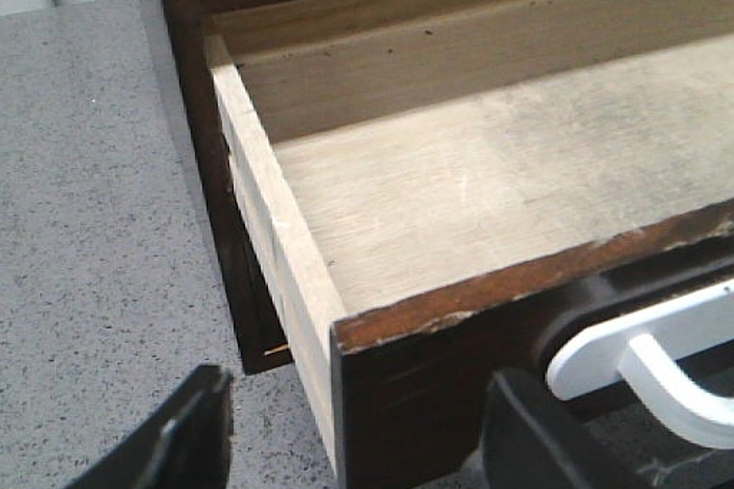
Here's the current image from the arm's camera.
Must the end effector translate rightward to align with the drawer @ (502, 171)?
yes
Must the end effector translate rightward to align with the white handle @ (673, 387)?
yes
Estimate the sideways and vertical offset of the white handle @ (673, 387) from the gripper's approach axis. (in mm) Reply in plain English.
In the gripper frame, pointing the fingers straight at the white handle @ (673, 387) calls for a shift of 78 millimetres to the right and 29 millimetres down.
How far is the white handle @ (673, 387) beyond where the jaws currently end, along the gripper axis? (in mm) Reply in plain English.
The along-axis distance from the fingertips to the white handle @ (673, 387) works out to 50 millimetres.
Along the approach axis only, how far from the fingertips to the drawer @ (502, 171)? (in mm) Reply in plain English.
Ignoring sideways offset, the drawer @ (502, 171) is ahead of the fingertips along the gripper's axis by 195 millimetres.
